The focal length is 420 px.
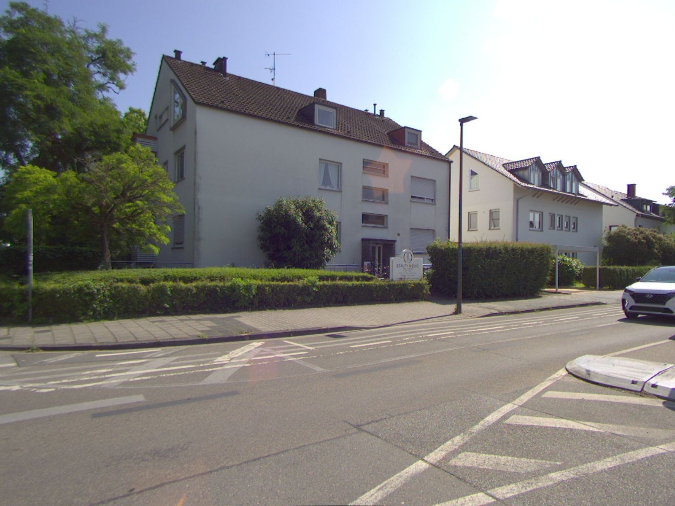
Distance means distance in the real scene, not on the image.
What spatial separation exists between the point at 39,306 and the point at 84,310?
97cm

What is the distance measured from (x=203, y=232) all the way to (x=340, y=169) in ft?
25.3

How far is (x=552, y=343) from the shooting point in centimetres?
823

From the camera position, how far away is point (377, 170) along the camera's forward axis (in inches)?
942

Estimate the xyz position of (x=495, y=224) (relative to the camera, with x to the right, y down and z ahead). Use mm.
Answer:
(11855, -2048, 30963)

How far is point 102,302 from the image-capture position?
10.0 meters

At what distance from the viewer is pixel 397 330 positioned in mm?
10028

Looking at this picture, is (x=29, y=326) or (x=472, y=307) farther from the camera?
(x=472, y=307)

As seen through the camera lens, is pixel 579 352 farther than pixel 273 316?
No

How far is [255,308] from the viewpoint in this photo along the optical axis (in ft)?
40.1

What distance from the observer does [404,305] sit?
14.3 metres

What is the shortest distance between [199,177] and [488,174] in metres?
22.4

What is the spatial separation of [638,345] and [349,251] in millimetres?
14552

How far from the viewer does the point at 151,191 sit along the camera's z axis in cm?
1250

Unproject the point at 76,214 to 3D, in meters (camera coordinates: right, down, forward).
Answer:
(-7.70, -1.08, 12.40)

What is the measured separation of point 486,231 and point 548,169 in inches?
275

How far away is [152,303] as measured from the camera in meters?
10.7

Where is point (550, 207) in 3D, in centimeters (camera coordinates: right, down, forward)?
(1711, -352, 3308)

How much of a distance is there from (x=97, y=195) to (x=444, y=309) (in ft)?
36.4

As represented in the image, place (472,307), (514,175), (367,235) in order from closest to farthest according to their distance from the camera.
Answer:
(472,307), (367,235), (514,175)

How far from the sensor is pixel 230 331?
911 cm

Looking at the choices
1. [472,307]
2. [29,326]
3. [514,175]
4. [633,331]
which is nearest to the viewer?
[29,326]

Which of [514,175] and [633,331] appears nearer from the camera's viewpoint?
[633,331]
